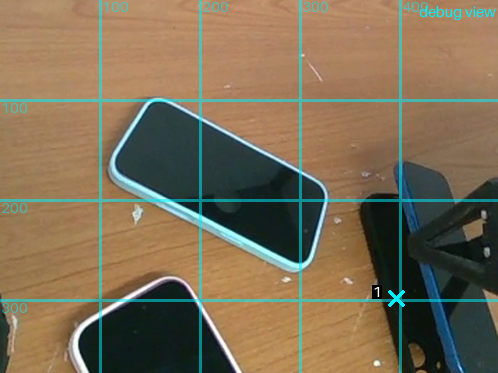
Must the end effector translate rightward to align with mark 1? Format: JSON {"estimate": true}
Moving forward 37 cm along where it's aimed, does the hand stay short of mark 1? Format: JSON {"estimate": false}
